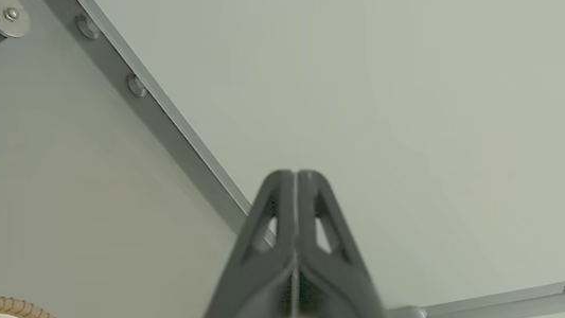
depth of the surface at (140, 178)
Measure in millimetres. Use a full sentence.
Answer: Seen from the camera, the surface at (140, 178) lies at a depth of 740mm.
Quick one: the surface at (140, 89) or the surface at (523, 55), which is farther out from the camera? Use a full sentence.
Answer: Of the two, the surface at (523, 55) and the surface at (140, 89), the farther is the surface at (140, 89).
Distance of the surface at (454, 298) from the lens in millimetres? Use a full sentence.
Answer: The estimated depth of the surface at (454, 298) from the camera is 880mm.
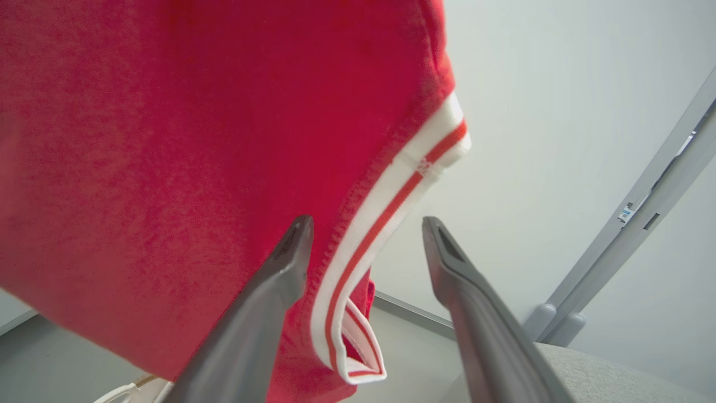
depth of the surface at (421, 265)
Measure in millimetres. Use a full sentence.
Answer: Seen from the camera, the surface at (421, 265) lies at a depth of 662mm.
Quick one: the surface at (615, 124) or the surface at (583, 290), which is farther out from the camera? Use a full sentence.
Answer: Of the two, the surface at (583, 290) and the surface at (615, 124), the farther is the surface at (583, 290).
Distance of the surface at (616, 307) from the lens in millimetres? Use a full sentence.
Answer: The estimated depth of the surface at (616, 307) from the camera is 561mm.
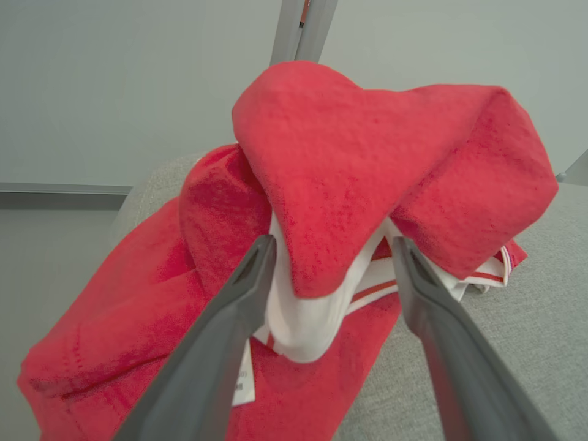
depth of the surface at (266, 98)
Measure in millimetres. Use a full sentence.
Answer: Seen from the camera, the surface at (266, 98) lies at a depth of 129mm.
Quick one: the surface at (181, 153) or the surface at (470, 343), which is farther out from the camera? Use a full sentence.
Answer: Of the two, the surface at (470, 343) and the surface at (181, 153), the farther is the surface at (181, 153).
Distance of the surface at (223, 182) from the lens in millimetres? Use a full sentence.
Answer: The estimated depth of the surface at (223, 182) from the camera is 134mm.
